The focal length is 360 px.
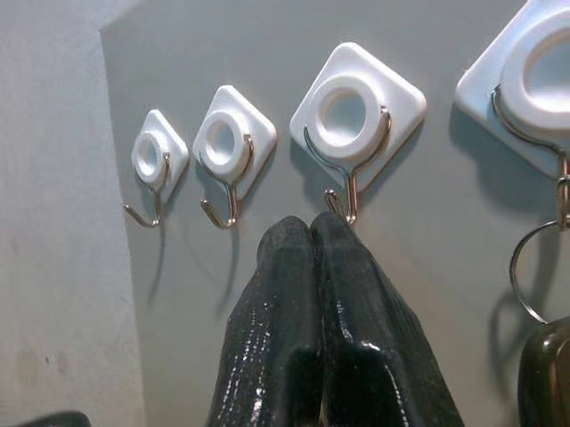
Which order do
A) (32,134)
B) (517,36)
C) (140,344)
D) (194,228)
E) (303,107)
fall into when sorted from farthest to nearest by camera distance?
(32,134) > (140,344) > (194,228) > (303,107) > (517,36)

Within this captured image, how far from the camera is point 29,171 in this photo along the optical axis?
1.177 ft

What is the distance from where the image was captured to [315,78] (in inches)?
5.29

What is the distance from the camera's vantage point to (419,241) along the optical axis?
0.116 m

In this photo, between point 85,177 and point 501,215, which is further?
point 85,177

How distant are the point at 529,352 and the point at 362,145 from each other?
76 millimetres

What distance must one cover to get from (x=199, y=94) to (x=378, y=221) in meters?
0.109

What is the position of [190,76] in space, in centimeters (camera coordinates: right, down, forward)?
(-4.8, -6.7, 18.0)

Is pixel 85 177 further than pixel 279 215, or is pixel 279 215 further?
pixel 85 177

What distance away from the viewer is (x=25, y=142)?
361 mm

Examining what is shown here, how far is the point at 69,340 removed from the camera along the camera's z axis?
0.332 metres

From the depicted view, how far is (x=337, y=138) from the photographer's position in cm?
13.0

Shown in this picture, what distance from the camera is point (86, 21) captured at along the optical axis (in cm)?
25.5

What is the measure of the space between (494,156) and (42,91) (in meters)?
0.362

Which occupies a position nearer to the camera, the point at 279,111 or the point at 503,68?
the point at 503,68

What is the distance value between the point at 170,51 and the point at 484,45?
0.151 m

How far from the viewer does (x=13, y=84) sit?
0.365 m

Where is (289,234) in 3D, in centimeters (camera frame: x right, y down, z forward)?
(0.1, 0.5, 7.8)

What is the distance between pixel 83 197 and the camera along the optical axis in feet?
0.933

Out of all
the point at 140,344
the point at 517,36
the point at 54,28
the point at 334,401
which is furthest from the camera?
the point at 54,28

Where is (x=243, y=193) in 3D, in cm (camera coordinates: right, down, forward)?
(-1.9, -0.8, 16.4)

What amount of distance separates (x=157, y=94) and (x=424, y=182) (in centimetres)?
15.5
